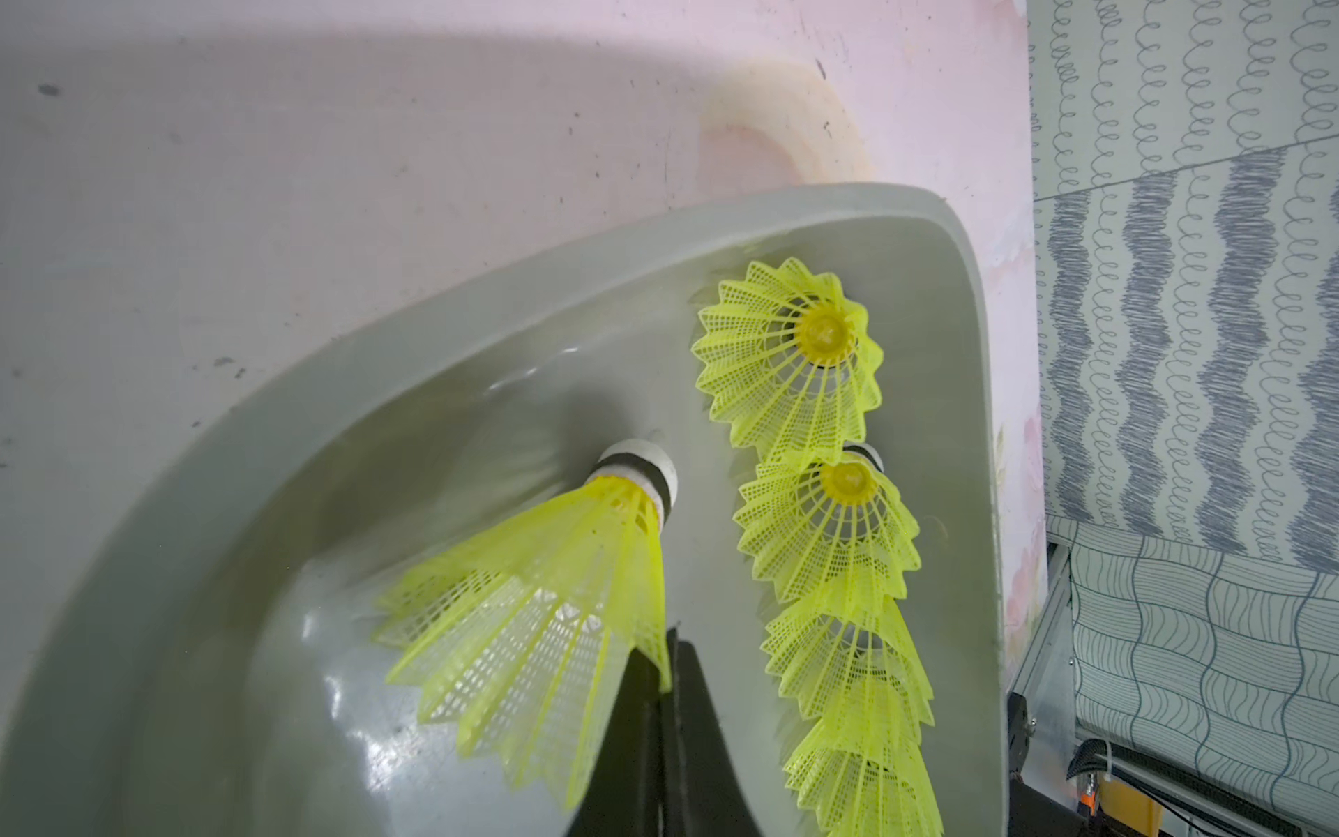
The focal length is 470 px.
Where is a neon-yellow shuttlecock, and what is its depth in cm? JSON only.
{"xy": [788, 353], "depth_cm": 19.3}
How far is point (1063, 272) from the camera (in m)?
0.480
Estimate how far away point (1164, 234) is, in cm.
41.7
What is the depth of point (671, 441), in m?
0.162
